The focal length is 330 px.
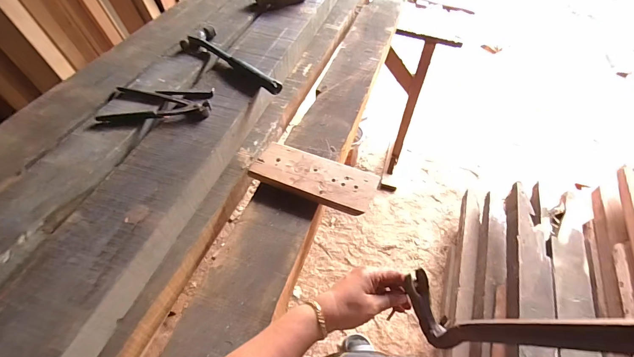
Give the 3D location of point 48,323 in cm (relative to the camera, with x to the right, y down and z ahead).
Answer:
(-34.8, 18.8, 42.4)

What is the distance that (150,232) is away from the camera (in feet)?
1.686

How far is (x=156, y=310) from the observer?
1.778ft

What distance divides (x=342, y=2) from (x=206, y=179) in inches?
34.65

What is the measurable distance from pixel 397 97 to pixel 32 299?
5.212ft

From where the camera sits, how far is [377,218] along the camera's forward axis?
1.555 meters

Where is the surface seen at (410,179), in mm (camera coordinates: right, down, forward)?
(484, 3, 1686)

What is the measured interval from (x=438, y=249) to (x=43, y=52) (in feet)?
4.919

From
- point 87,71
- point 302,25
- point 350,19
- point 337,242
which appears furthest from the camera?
point 337,242

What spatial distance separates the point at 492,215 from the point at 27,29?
5.113ft

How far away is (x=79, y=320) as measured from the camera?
1.428 feet

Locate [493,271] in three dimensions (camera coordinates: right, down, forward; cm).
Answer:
(62.6, 32.9, 115.7)

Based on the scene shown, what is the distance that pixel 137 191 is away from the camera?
0.556m

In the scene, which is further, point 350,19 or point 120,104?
point 350,19

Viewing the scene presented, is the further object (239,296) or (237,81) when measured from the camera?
(237,81)

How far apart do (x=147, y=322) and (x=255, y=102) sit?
0.481 meters

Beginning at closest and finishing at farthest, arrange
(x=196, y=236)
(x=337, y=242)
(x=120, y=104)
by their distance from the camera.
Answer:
(x=196, y=236), (x=120, y=104), (x=337, y=242)

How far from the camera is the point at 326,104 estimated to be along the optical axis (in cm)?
83.9

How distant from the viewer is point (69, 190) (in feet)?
1.815

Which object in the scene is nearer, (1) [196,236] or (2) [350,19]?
(1) [196,236]

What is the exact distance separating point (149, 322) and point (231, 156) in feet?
1.125

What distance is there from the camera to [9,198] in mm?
538

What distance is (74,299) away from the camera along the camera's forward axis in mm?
444
